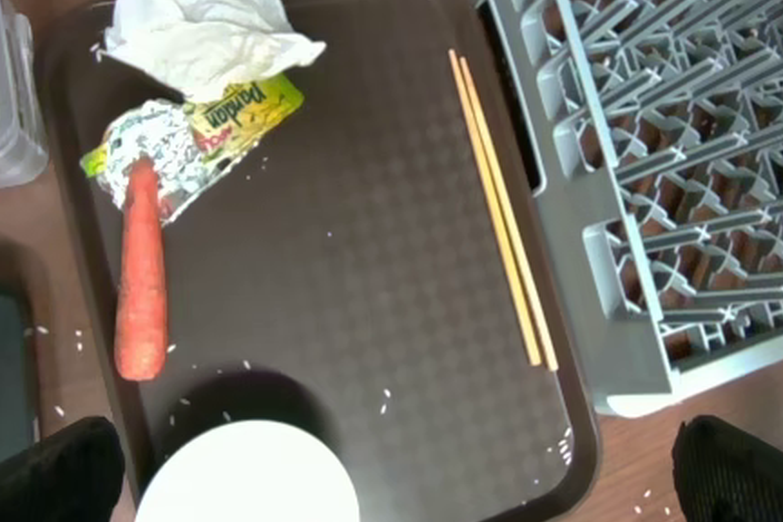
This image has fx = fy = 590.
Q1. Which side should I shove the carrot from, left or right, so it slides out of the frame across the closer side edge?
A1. Right

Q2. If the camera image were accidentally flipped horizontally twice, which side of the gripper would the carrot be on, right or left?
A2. Left

